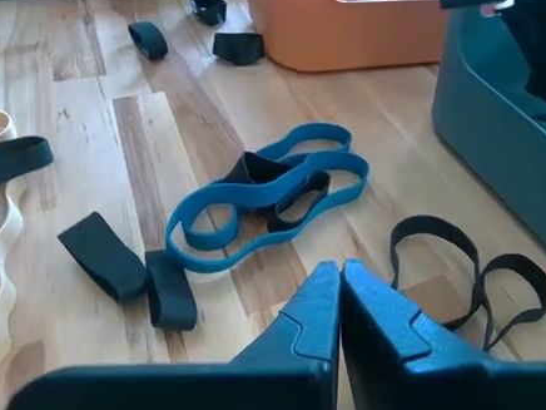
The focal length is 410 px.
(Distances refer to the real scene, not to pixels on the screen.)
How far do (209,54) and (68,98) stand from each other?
138 mm

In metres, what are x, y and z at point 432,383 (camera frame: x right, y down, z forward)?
(0.019, 0.021, 0.047)

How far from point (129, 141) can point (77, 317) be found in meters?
0.147

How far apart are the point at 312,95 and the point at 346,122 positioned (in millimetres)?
46

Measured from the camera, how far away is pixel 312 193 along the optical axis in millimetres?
285

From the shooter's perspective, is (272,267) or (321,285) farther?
(272,267)

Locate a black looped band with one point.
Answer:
[472,277]

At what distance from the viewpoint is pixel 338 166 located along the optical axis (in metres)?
0.306

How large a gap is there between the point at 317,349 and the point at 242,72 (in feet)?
1.209

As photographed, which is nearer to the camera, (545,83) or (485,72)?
(545,83)

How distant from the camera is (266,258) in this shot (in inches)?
9.97

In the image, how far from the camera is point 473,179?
308mm

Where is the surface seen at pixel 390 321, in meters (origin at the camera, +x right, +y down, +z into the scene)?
(0.020, 0.020, 0.069)

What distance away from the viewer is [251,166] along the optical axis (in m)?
0.263

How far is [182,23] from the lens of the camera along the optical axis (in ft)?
1.492

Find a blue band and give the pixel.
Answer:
(259, 208)

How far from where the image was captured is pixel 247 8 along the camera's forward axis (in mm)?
486

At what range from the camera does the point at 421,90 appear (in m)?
0.389

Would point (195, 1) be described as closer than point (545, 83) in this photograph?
No
